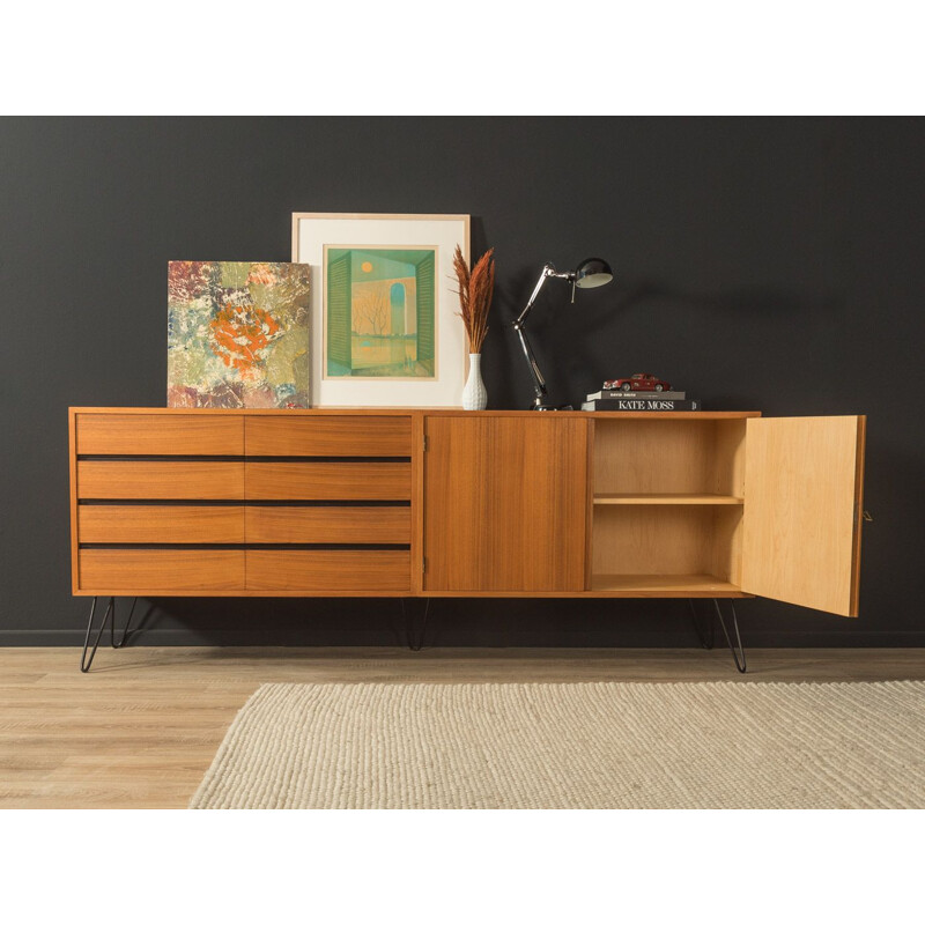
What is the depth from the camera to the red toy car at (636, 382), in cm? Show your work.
Edge pixels: (602, 385), (670, 385)
True size across the line of sight ≈ 24.8 cm
Size in pixels = 670 − 602 = 68 px
Focal length ≈ 760 px
Distance from the camera = focal length × true size ÷ size in pixels = 760 × 24.8 ÷ 68 = 277.2 cm
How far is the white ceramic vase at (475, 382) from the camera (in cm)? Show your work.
Edge pixels: (474, 353), (474, 411)
True size across the line of sight ≈ 21.8 cm
Size in pixels = 411 − 353 = 58 px
Distance from the camera = focal length × true size ÷ size in pixels = 760 × 21.8 ÷ 58 = 285.7 cm
